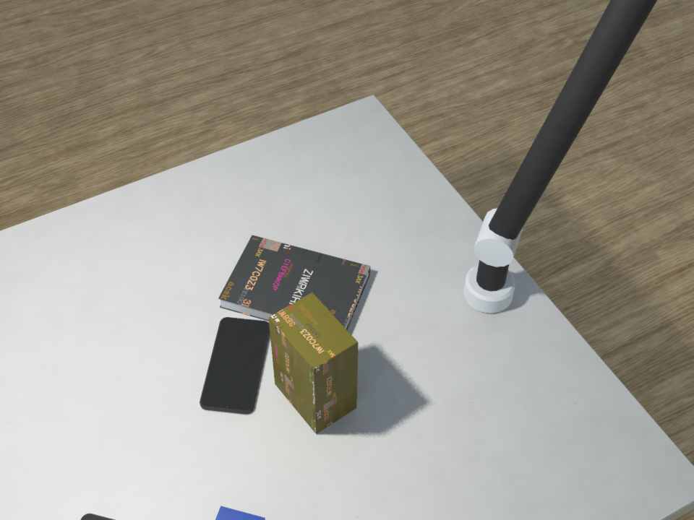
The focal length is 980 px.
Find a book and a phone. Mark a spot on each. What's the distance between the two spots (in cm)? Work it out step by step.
Book: at (290, 279), depth ~ 140.7 cm
Phone: at (236, 365), depth ~ 132.8 cm
Difference across the image ~ 13.5 cm
Depth difference = 140.7 - 132.8 = 7.9 cm
Distance = sqrt(difference across the image**2 + depth difference**2) = sqrt(13.5**2 + 7.9**2) = 15.6 cm
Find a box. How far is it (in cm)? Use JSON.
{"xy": [314, 362], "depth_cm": 116.0}
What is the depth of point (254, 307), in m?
1.38
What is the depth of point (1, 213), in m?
2.44
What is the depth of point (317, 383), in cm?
118.1
